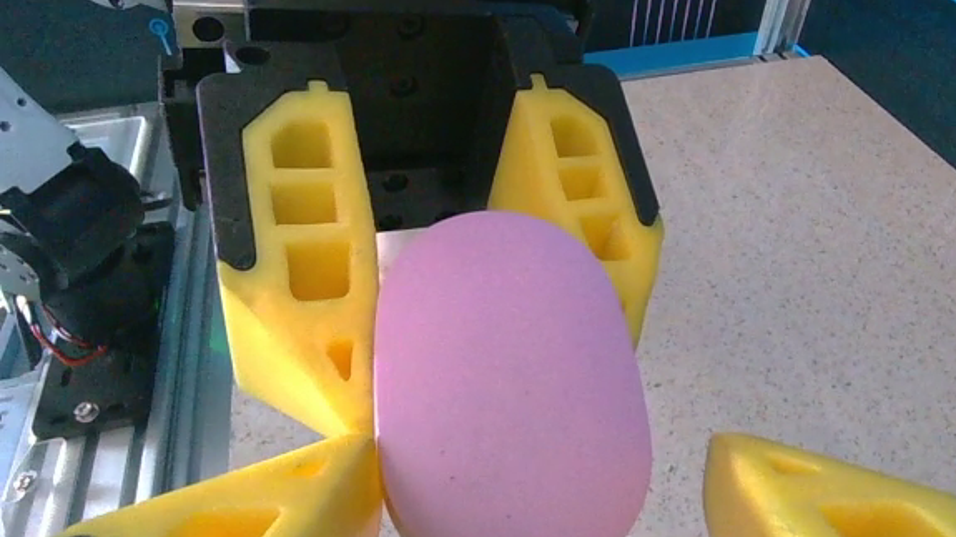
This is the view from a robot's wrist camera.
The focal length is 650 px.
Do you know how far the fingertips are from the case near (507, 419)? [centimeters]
0.9 cm from the fingertips.
